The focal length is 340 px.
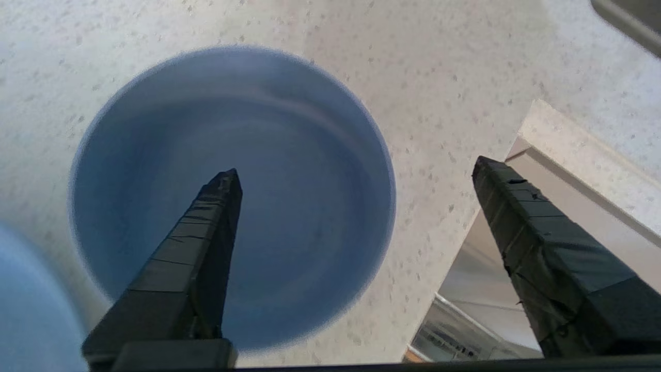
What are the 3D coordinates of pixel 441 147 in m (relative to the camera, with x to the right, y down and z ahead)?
(0.076, -0.030, 0.227)

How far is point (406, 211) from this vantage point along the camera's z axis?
20.8 centimetres

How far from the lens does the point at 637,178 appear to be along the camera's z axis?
260 millimetres

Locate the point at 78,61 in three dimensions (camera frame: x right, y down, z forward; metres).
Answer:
(-0.143, -0.074, 0.189)

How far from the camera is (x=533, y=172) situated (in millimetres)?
300

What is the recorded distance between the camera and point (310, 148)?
19.0 cm

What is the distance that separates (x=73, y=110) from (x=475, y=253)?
53.3 cm

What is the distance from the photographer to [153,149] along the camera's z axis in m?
0.168

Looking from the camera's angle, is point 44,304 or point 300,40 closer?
point 44,304

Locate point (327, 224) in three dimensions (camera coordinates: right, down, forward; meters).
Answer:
(-0.002, 0.018, 0.184)

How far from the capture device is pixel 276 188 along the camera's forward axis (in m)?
0.186

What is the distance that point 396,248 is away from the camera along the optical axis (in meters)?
0.200

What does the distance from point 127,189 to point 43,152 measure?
0.205 ft

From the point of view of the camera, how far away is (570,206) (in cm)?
32.5

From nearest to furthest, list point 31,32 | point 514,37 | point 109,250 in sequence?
point 109,250, point 31,32, point 514,37

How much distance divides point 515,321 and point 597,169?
1.798 ft

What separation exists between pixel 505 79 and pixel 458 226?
0.122 meters

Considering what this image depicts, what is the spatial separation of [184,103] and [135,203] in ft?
0.179

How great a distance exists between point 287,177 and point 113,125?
0.277ft

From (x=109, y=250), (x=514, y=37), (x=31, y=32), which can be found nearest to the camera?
(x=109, y=250)

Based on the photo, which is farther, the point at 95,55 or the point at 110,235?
the point at 95,55

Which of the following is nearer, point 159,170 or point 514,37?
point 159,170

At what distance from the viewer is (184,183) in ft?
0.586
